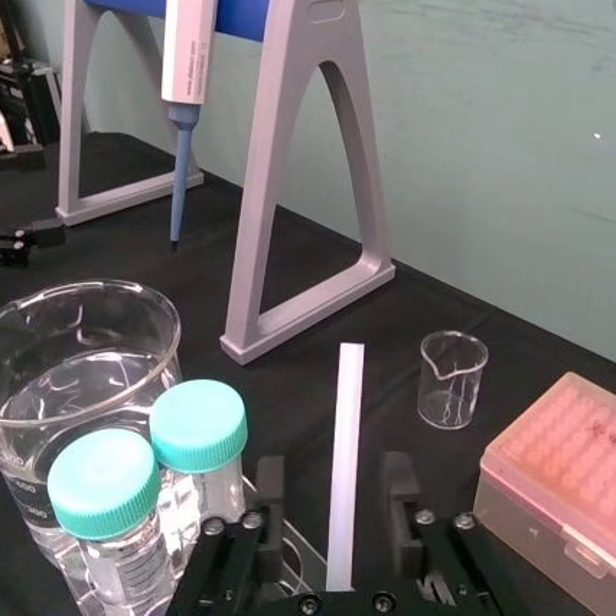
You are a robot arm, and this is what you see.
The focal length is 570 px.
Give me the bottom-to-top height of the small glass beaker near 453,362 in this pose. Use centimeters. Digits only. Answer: 4.9
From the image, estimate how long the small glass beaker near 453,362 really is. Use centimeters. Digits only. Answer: 6.0
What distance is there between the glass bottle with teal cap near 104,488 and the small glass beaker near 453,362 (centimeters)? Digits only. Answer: 23.8
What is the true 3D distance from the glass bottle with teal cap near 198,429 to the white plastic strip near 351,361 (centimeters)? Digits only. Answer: 6.8
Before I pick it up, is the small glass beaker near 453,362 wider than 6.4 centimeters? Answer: No.
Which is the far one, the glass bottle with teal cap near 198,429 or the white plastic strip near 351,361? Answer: glass bottle with teal cap
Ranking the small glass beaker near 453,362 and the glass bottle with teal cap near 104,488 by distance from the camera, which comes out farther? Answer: small glass beaker
